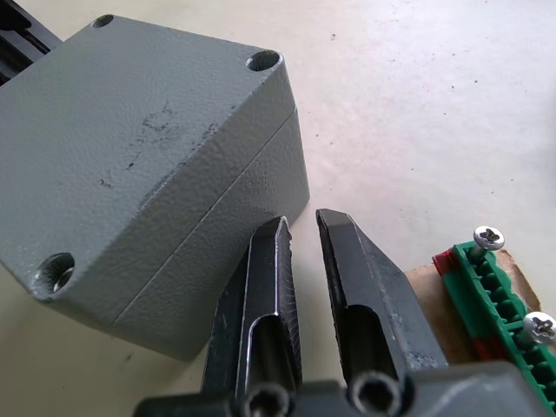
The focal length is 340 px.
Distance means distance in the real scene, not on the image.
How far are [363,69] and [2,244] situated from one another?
154 millimetres

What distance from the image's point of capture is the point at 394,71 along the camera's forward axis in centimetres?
15.8

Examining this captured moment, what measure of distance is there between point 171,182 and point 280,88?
0.118 feet

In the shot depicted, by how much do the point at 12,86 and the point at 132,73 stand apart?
43mm

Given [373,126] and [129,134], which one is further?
[373,126]

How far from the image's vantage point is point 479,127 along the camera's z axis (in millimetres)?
135

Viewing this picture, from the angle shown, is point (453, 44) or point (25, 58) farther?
point (453, 44)

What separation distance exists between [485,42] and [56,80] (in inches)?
7.04

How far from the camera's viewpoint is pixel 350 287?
6.6 cm

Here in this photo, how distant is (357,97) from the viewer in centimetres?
15.4

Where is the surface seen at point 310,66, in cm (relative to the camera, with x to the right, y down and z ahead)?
(1.6, -7.0, 17.0)

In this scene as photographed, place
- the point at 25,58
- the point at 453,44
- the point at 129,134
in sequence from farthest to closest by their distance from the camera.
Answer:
the point at 453,44
the point at 25,58
the point at 129,134

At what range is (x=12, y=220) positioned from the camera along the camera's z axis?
6.8 cm

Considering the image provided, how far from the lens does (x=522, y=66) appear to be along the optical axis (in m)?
0.148

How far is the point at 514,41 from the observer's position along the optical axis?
157mm

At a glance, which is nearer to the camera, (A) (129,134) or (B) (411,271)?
(A) (129,134)

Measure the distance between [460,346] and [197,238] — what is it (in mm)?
79

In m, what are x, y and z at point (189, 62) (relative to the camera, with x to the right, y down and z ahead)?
(-0.022, -0.036, 0.084)

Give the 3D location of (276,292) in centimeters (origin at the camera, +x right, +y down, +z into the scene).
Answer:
(0.0, 1.7, 6.8)

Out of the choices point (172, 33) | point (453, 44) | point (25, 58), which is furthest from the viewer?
point (453, 44)

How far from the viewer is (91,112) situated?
0.084 meters

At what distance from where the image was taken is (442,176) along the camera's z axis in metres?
0.126

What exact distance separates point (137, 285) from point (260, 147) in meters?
0.043
